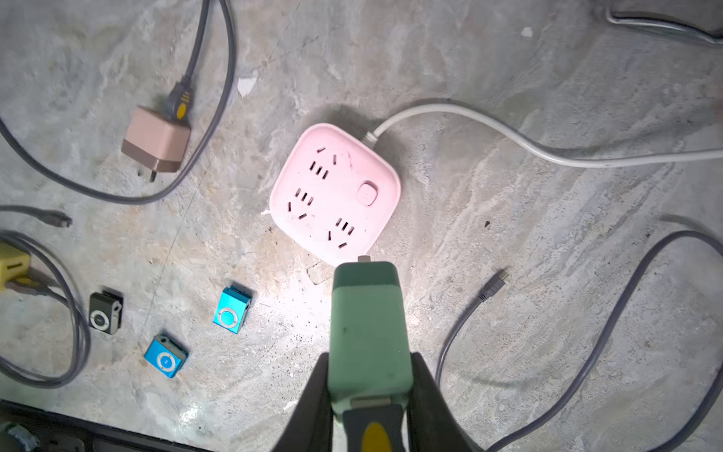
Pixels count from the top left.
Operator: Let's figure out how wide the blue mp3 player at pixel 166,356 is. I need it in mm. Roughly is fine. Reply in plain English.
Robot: 41 mm or so.
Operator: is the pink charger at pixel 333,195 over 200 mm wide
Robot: no
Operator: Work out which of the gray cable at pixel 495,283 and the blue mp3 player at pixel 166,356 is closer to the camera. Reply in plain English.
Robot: Going with the gray cable.
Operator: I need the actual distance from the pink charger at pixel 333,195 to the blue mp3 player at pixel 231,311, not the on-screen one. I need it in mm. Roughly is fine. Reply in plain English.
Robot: That's roughly 166 mm.
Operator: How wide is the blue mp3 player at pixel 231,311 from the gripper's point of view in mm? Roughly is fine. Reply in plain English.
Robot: My estimate is 29 mm.
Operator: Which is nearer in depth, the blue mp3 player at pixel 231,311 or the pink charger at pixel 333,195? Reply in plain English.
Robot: The pink charger is in front.
